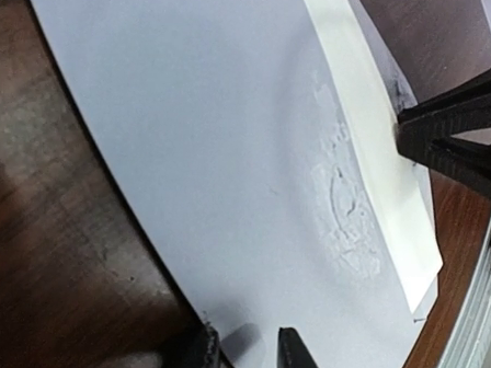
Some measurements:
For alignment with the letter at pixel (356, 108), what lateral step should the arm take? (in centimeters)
right: 4.5

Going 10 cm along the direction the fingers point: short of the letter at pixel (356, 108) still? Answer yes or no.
no

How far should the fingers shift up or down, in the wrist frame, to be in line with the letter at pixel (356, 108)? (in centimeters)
up: 4.2

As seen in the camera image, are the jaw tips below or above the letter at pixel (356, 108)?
below

